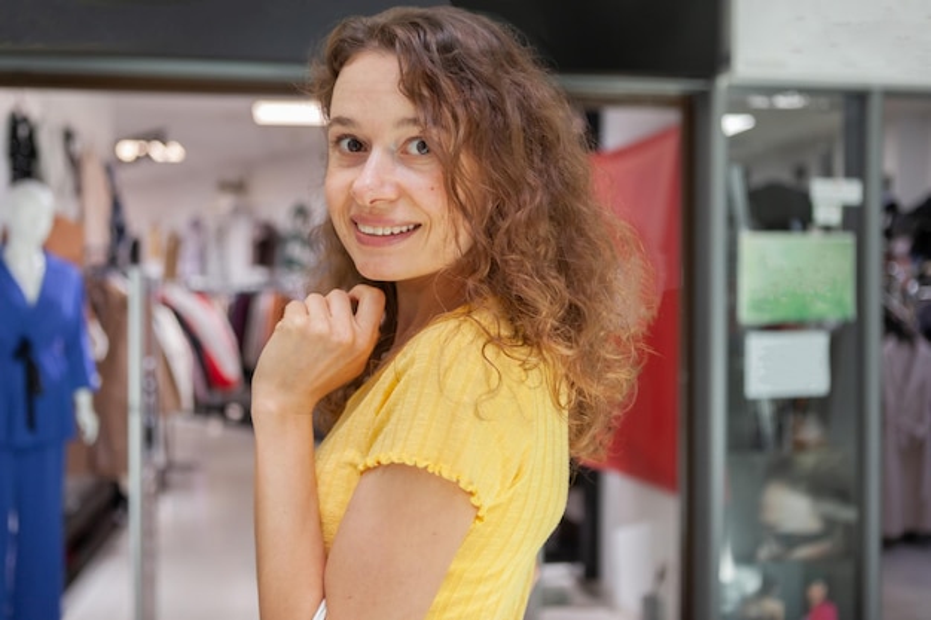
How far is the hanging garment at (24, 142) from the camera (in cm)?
338.3
